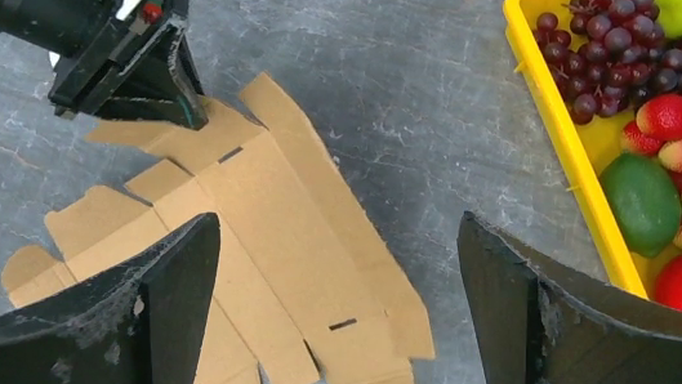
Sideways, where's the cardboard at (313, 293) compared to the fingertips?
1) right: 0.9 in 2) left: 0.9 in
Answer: 2
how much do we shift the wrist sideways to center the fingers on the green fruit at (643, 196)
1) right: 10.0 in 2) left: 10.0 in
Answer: 1
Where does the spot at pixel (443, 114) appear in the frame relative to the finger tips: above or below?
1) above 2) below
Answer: 1
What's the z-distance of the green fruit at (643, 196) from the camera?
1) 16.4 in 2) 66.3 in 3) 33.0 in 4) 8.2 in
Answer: 1
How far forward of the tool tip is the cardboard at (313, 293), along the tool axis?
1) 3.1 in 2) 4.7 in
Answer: 2
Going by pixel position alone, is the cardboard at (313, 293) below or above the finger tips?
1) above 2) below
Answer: 2
